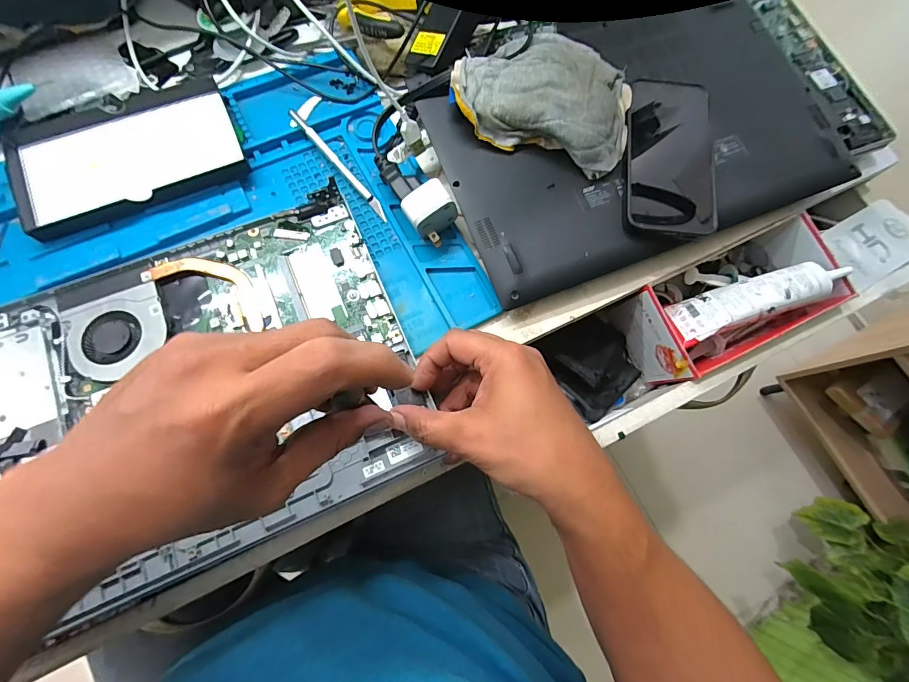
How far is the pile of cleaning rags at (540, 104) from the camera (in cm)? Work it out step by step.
Edge pixels: (450, 73), (627, 133)
True size: about 16.5 cm
Size in the image = sqrt((627 - 450)^2 + (133 - 73)^2) = 187 px
Focal length: about 410 px
Distance = focal length * true size / size in the image = 410 * 16.5 / 187 = 36.2 cm
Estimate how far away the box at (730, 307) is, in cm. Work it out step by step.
Edge pixels: (629, 360), (832, 254)
True size: about 22.3 cm
Size in the image = sqrt((832 - 629)^2 + (360 - 254)^2) = 229 px
Distance = focal length * true size / size in the image = 410 * 22.3 / 229 = 39.9 cm
